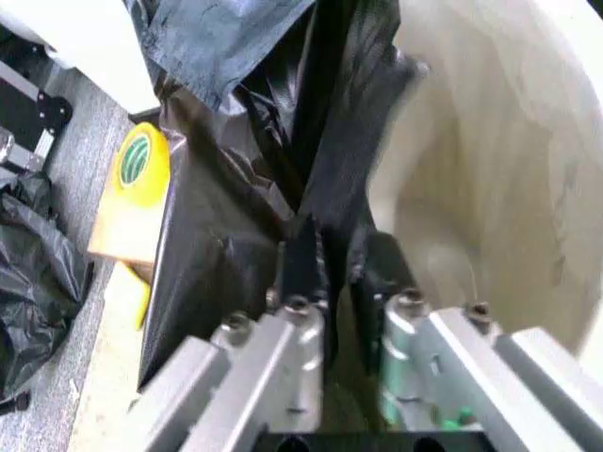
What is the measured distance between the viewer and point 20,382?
656mm

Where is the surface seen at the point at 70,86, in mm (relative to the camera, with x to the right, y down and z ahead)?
(-790, -364, 1071)

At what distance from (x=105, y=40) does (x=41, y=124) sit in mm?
588

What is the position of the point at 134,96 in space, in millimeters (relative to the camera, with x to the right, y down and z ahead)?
(-353, -210, 669)

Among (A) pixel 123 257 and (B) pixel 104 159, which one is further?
(B) pixel 104 159

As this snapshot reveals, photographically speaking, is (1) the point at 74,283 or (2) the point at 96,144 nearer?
(1) the point at 74,283

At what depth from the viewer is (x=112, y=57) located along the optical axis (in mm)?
580

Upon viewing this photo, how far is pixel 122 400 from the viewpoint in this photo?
0.567 m

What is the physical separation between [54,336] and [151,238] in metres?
0.336

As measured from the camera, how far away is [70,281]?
2.214 feet

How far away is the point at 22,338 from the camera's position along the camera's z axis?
0.652 metres

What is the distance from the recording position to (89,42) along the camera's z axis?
0.559 meters

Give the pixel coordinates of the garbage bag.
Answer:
(236,227)

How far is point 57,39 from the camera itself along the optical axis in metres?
0.570

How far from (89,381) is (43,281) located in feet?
0.643

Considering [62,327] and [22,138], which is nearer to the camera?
[62,327]

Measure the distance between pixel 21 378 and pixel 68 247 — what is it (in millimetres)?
228

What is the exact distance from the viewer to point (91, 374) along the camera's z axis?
24.43 inches
